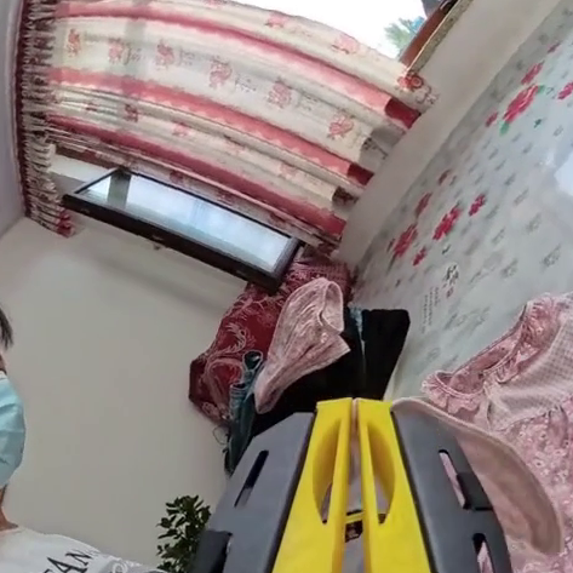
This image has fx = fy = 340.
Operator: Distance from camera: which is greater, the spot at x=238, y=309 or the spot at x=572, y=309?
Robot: The spot at x=238, y=309
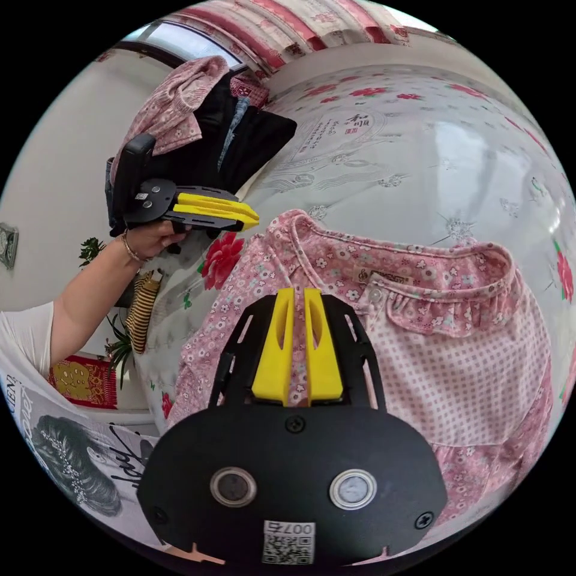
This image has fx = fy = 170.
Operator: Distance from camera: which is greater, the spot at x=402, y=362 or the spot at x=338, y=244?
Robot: The spot at x=338, y=244
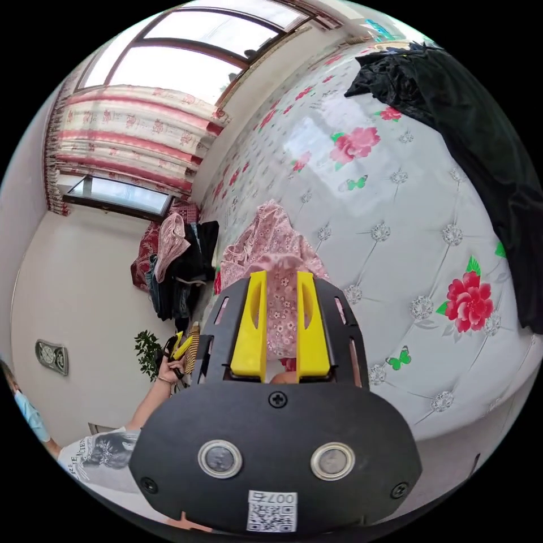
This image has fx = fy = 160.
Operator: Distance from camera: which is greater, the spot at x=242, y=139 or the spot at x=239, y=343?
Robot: The spot at x=242, y=139
